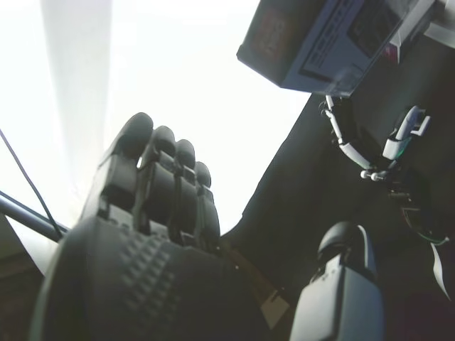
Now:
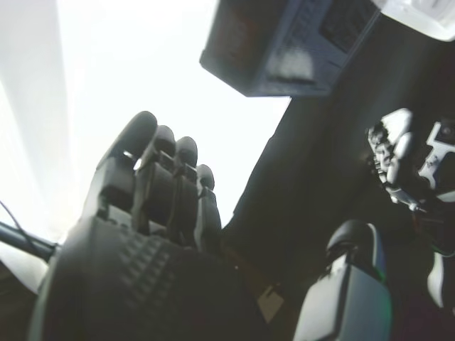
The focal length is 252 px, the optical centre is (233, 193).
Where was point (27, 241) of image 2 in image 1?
[55, 229]
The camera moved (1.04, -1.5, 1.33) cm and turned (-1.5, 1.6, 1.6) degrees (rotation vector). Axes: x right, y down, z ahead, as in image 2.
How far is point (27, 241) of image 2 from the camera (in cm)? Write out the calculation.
Same point in image 1: (55, 229)
Lens distortion: too large to triangulate
Depth ≈ 26.9 cm
